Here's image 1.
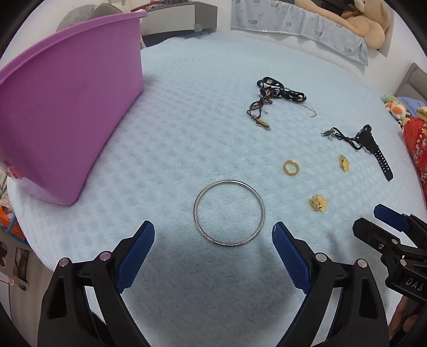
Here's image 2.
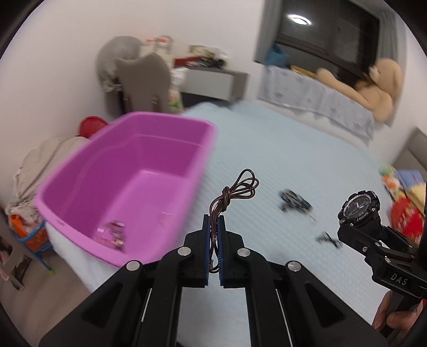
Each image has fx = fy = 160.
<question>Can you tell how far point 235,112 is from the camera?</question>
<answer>39.8 inches</answer>
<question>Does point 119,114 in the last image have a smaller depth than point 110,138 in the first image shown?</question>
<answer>no</answer>
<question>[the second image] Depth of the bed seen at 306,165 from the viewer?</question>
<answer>25.6 inches</answer>
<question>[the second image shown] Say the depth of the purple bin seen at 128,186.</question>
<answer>16.6 inches</answer>
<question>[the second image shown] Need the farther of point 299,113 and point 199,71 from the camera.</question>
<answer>point 299,113</answer>
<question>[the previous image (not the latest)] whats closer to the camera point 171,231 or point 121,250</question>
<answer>point 121,250</answer>
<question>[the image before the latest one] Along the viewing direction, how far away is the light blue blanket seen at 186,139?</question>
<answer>8.4 inches</answer>
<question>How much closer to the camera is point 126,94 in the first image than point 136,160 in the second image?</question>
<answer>8.5 inches</answer>
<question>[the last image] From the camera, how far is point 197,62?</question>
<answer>38.2 inches</answer>
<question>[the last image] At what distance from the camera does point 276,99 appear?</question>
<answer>47.0 inches</answer>
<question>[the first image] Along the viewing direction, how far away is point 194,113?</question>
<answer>9.8 inches</answer>
